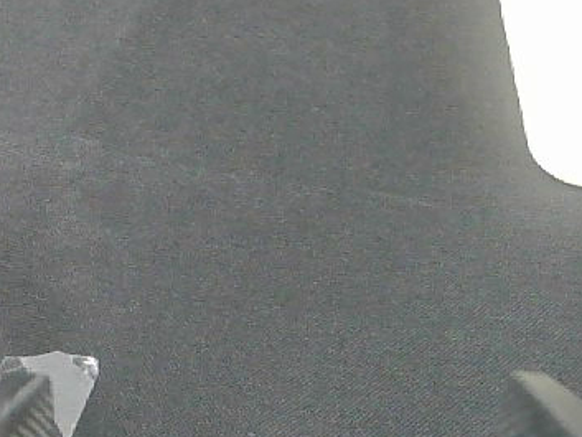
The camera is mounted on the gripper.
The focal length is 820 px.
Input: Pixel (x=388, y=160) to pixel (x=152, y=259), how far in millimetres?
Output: 157 mm
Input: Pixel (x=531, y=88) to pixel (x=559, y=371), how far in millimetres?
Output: 172 mm
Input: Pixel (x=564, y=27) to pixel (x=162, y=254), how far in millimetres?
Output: 243 mm
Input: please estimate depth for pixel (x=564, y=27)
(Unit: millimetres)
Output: 425 mm
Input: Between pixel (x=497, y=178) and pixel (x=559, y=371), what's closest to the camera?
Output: Pixel (x=559, y=371)
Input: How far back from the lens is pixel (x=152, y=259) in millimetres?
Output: 453 mm
